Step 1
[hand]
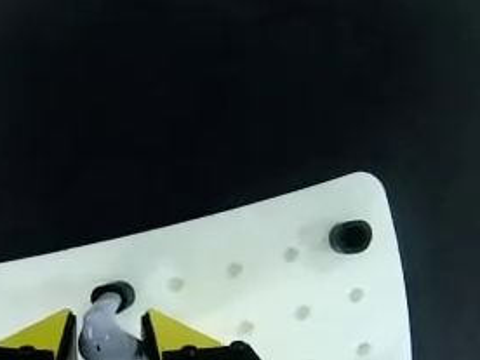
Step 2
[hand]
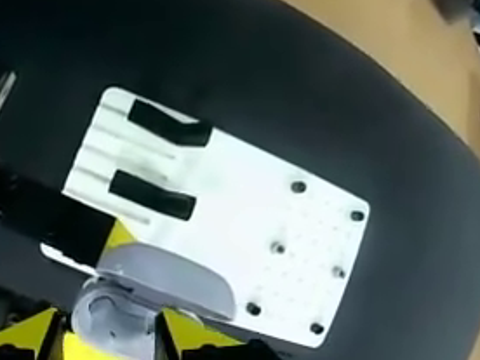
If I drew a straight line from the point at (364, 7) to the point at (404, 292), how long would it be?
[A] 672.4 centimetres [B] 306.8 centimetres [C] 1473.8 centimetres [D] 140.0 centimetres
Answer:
[D]
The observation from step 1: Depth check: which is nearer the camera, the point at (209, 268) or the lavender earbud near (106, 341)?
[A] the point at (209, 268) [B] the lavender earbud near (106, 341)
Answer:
[B]
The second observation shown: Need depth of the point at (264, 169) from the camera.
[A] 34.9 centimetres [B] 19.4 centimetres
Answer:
[A]
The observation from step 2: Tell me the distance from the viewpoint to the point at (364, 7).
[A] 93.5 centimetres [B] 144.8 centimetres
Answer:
[B]
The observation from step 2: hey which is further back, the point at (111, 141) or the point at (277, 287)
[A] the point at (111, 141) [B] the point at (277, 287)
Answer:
[B]
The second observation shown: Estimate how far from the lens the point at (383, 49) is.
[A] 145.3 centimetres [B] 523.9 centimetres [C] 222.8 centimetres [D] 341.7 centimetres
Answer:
[A]
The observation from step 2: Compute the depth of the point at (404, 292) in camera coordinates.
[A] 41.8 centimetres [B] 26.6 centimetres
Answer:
[A]
